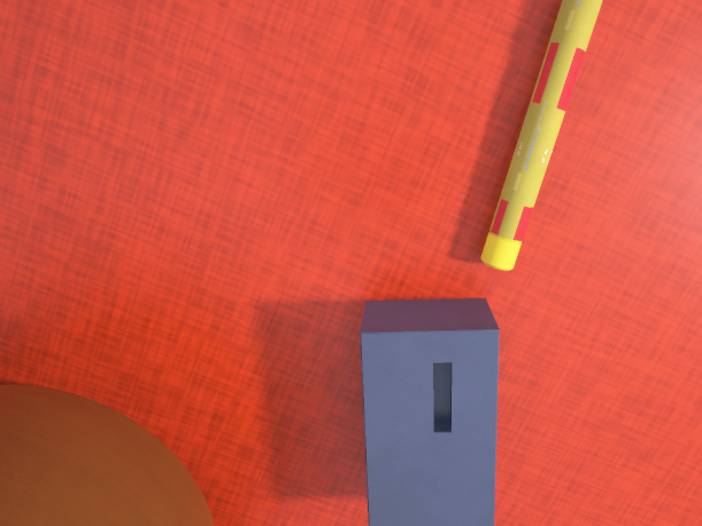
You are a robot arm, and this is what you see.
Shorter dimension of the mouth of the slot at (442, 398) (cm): 0.7
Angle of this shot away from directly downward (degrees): 17
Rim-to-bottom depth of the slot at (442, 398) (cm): 0.7
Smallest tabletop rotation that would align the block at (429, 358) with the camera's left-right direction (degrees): 87
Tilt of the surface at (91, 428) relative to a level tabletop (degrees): 70
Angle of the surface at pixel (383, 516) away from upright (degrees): 90
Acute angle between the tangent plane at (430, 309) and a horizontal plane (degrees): 90
